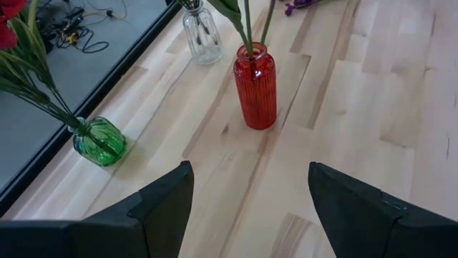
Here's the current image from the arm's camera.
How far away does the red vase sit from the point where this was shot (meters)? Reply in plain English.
That's 0.275 m.

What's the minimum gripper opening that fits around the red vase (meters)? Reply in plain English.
About 0.050 m.

